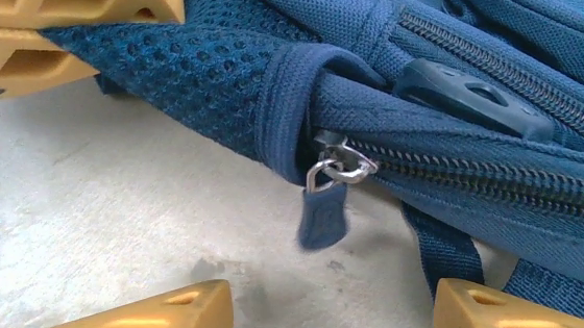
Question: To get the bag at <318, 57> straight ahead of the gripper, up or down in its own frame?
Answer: up

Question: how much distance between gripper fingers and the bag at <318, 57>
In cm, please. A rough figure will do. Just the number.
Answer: 5

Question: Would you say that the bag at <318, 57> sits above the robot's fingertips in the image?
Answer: yes

